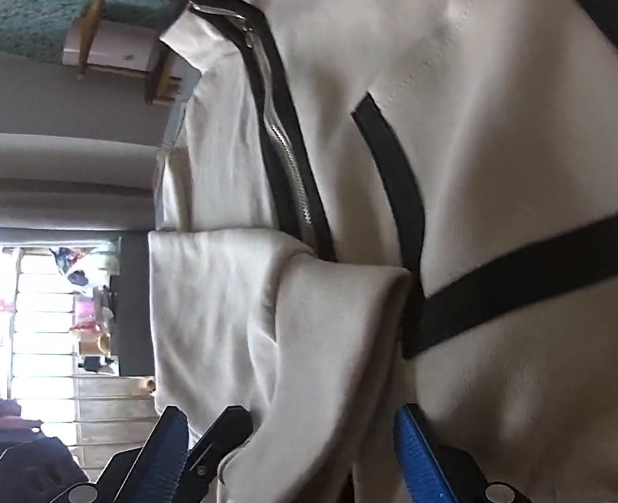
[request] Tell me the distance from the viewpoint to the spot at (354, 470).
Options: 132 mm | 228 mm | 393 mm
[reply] 132 mm
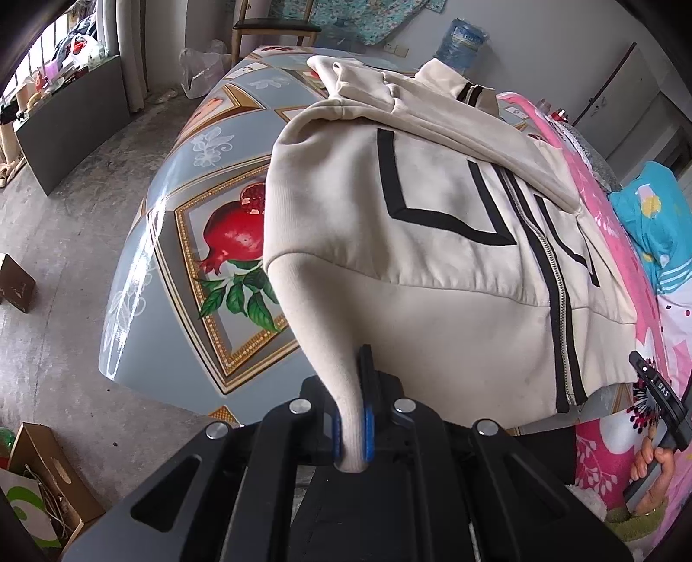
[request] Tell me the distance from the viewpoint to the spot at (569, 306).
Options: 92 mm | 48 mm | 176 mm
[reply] 176 mm
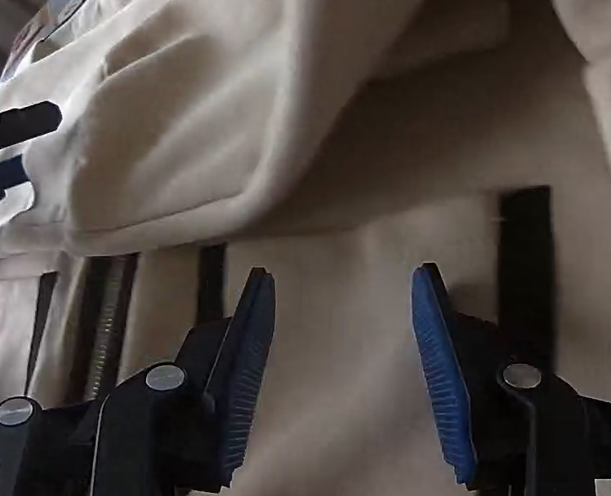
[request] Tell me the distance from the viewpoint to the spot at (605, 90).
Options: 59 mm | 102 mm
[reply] 102 mm
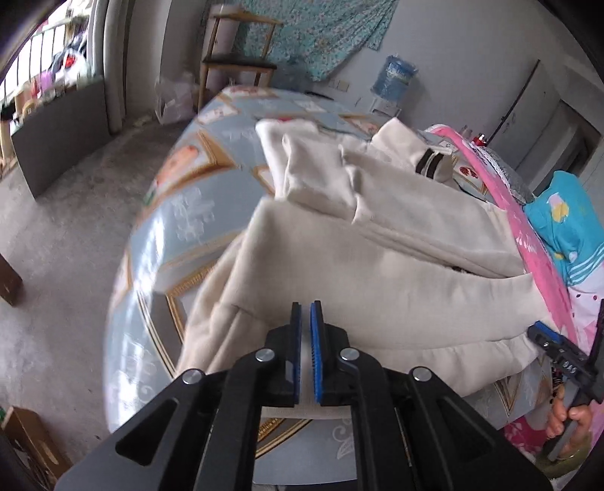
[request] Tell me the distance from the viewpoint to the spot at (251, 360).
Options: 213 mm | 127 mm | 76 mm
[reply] 76 mm
